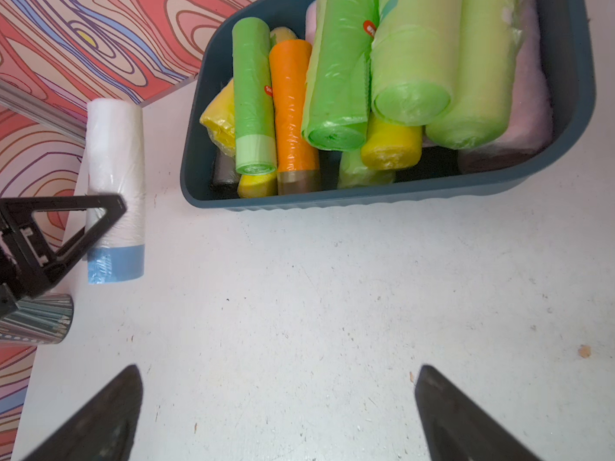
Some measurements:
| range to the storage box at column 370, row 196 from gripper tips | 16.0 cm. |
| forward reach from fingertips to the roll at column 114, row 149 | 18.6 cm. |
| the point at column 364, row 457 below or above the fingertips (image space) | Below. |
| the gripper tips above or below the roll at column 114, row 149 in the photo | Below. |
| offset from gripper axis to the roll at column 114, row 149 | Left 14.3 cm; up 2.3 cm. |
